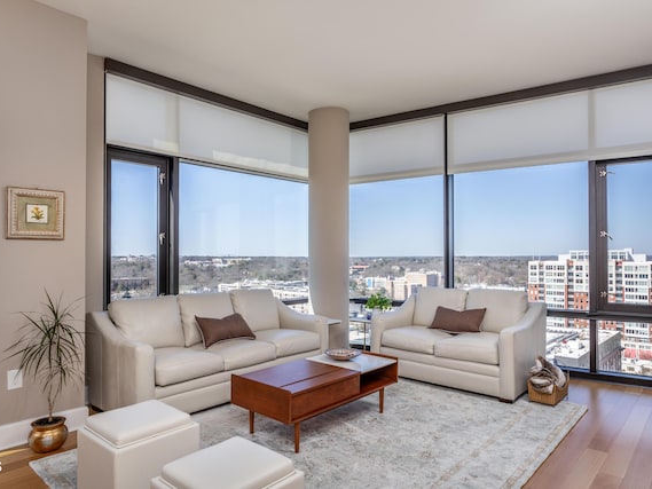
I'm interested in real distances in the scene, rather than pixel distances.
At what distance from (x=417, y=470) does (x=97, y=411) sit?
2629mm

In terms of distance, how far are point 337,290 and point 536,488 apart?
3.53 meters

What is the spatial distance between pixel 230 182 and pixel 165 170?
835 mm

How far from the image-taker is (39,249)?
332 cm

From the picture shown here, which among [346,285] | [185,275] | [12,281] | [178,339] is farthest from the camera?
[346,285]

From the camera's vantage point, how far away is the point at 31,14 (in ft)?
10.8

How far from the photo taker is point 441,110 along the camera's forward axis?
5.63m

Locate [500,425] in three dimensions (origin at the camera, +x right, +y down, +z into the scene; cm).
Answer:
(130, 135, 338)

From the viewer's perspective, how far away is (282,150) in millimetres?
6042

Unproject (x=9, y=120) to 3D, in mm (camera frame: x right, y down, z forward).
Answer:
(-2192, -858, 3191)

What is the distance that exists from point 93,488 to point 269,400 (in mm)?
1080

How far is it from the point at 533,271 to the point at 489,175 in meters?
1.22

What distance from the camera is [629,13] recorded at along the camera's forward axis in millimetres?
3400

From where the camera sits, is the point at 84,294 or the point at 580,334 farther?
the point at 580,334

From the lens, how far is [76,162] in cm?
352

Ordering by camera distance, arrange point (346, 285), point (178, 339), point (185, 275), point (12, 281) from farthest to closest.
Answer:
point (346, 285), point (185, 275), point (178, 339), point (12, 281)

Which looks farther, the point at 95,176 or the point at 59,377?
the point at 95,176

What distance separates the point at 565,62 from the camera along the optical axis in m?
4.31

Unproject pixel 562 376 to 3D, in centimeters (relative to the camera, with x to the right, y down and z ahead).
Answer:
(206, 115, 396)

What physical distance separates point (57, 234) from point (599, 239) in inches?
196

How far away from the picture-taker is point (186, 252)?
490 cm

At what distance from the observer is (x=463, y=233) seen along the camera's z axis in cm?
552

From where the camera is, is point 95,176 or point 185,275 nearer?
point 95,176
